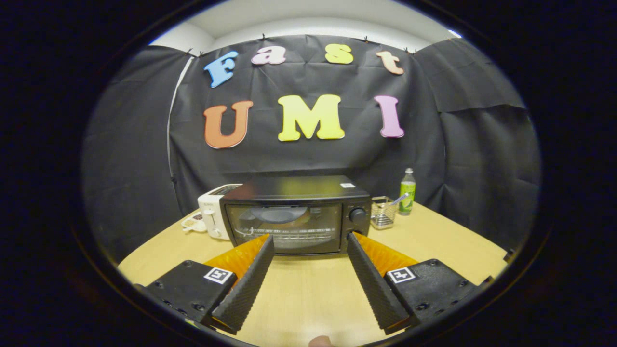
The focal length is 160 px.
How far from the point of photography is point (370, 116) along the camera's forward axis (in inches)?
28.80

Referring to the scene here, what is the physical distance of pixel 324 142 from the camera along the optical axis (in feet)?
2.465

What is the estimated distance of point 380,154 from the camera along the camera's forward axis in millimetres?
763

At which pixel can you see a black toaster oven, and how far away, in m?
[296, 214], 0.276 m

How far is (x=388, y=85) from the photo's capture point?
70.6 centimetres

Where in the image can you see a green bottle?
[409,189]

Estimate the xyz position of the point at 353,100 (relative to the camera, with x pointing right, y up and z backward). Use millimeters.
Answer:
(217, 464, -727)

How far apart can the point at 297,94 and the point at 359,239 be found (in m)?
0.824

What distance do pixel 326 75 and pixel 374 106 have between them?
34.2cm

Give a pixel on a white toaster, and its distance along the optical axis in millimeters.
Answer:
(212, 214), 338 millimeters

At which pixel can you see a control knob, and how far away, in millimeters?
(357, 215), 273 millimeters

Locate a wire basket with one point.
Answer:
(383, 212)

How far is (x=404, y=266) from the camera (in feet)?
0.244

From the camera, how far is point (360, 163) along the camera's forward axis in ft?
2.507

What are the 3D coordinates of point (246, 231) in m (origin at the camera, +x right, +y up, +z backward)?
(-0.137, -0.132, -0.281)

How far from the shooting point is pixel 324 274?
263mm

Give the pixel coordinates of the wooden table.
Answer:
(434, 246)

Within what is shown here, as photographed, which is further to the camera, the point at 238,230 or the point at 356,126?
the point at 356,126

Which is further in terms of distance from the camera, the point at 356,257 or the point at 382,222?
the point at 382,222

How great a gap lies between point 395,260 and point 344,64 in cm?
106.6

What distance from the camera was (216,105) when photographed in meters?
0.684

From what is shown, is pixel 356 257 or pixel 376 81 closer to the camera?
pixel 356 257

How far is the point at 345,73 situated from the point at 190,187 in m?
1.201
